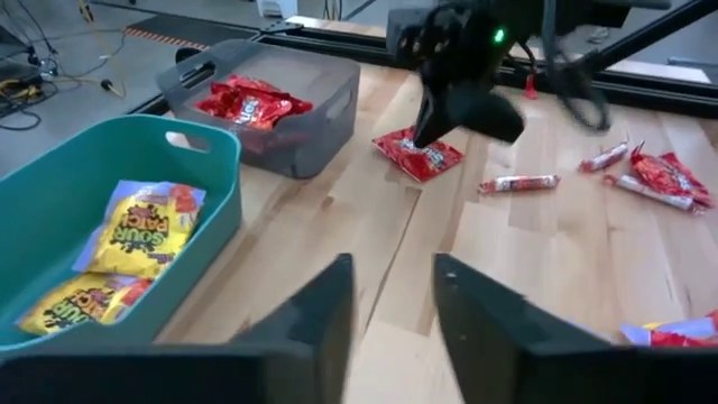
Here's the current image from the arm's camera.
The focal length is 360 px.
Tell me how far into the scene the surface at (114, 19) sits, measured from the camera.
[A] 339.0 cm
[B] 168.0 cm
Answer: A
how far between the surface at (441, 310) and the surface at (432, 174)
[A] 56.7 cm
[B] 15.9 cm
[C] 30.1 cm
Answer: C
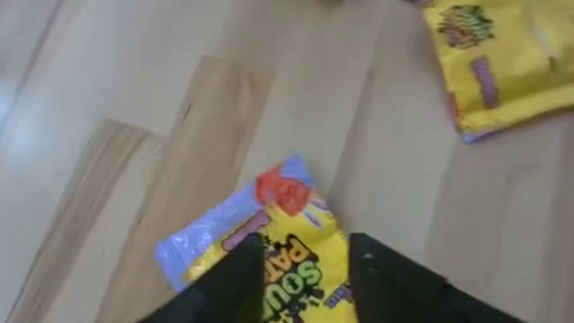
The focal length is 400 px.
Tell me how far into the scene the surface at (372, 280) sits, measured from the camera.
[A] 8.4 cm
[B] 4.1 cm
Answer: A
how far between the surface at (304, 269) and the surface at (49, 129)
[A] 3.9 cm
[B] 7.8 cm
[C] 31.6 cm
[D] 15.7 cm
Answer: D
